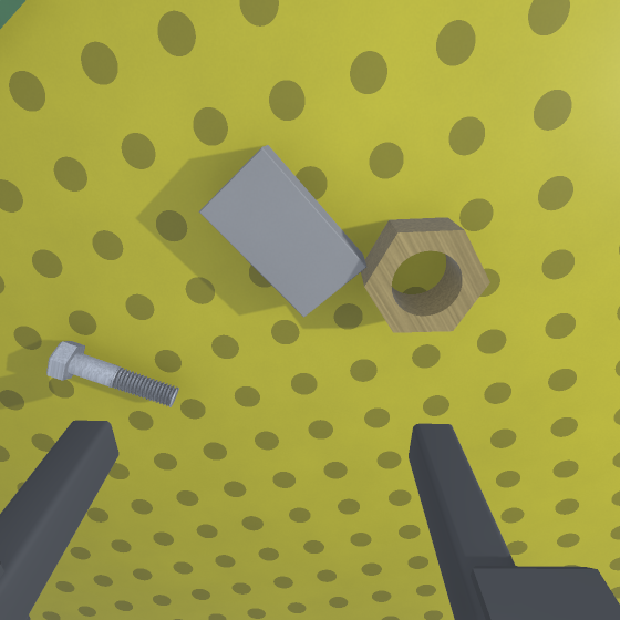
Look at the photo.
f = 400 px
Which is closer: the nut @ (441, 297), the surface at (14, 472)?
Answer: The nut @ (441, 297), it seems.
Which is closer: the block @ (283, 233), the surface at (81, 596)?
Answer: The block @ (283, 233), it seems.
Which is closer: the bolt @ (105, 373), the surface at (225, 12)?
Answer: The surface at (225, 12), it seems.
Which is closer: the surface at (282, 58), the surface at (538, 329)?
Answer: The surface at (282, 58), it seems.
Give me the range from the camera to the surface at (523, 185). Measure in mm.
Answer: I'd estimate 145 mm.
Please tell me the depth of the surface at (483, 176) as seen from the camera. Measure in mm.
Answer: 144 mm, roughly.
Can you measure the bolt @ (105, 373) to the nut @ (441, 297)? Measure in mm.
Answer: Estimated: 146 mm.
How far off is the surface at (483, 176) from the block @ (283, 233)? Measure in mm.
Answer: 76 mm or so.
